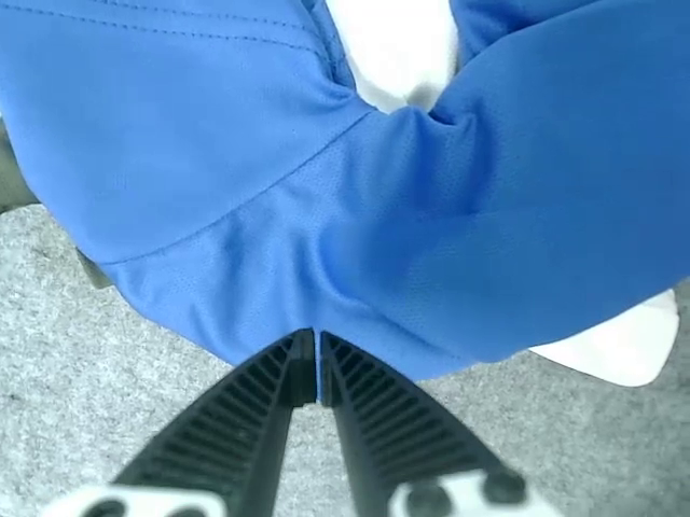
Q: Would the blue shirt at (431,215) be more than 0.3 m from the camera in this shot?
A: no
Q: In the actual world, the blue shirt at (431,215) is how far from the white shirt at (394,43)?
A: approx. 0.060 m
Q: what's the real distance the point at (398,325) to the point at (183,294)
A: approx. 0.077 m
Q: Compare the depth of the point at (507,58) and the point at (398,325); which is closer to the camera?
A: the point at (507,58)
Q: how far the point at (507,58) from the point at (602,207)
A: approx. 0.047 m
Q: How far does the camera sit from the white shirt at (394,43)?
A: approx. 0.157 m
